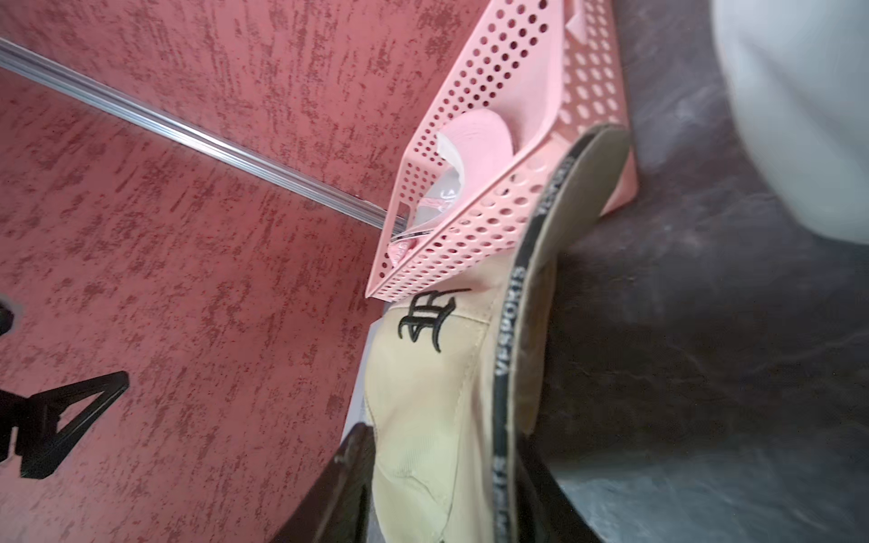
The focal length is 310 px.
What's the forward offset of the pink basket seen at (538, 69) from the fingertips along the tool axis, in millimeters?
Answer: roughly 338 millimetres
The pink basket seen at (538, 69): left or right of the hand?
Answer: right
wrist view, how much up or down to line the jaws with the pink basket seen at (538, 69), in millimeters?
Answer: 119 millimetres up
